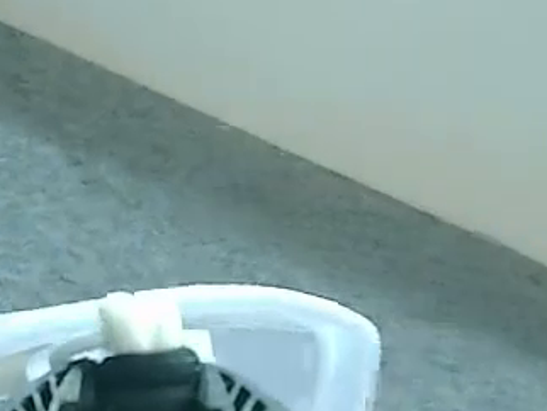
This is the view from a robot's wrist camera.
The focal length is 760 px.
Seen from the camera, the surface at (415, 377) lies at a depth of 0.415 m.
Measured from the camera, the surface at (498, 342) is 0.467 m away.
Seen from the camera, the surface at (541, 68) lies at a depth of 0.488 m.
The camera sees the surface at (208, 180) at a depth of 0.481 m.
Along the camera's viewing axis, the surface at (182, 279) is 0.405 m out.
